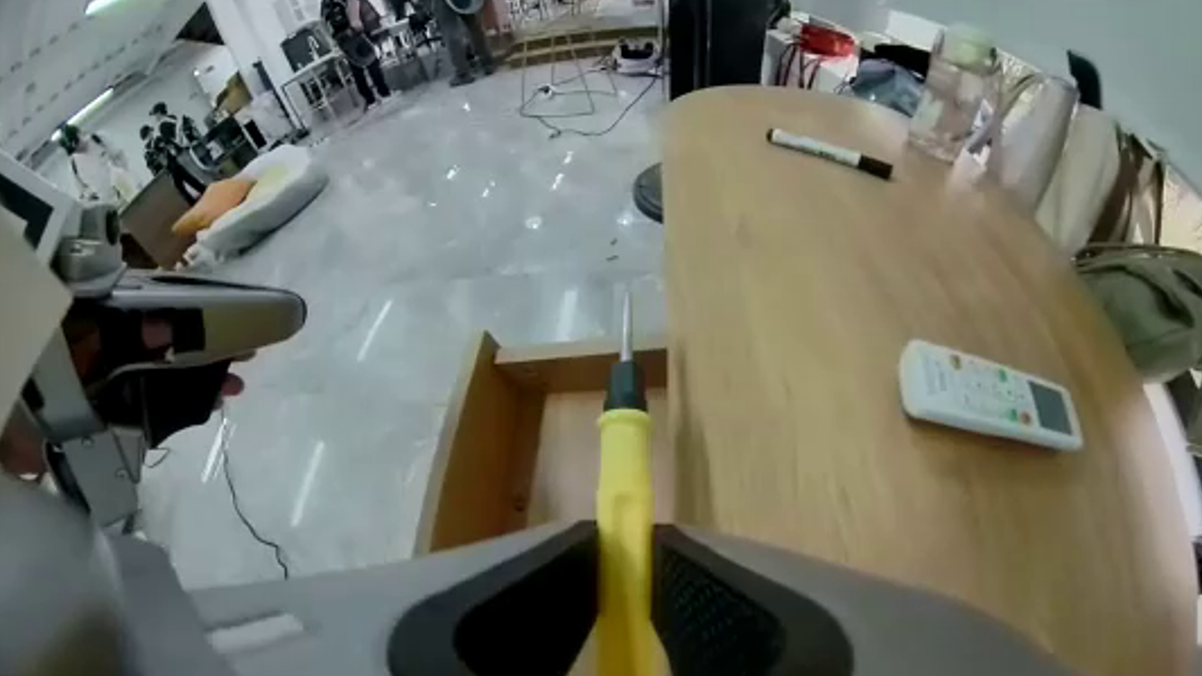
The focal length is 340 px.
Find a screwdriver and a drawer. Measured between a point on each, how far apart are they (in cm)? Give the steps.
Screwdriver: at (620, 478), depth ≈ 11.0 cm
Drawer: at (509, 444), depth ≈ 27.9 cm
Offset in the image plane ≈ 10.6 cm
Depth offset = 27.9 − 11.0 = 16.9 cm
Distance = √(offset in the image plane² + depth offset²) = √(10.6² + 16.9²) = 19.9 cm
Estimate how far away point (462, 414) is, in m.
0.231
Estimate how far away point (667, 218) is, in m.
0.267
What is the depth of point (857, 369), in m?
0.178
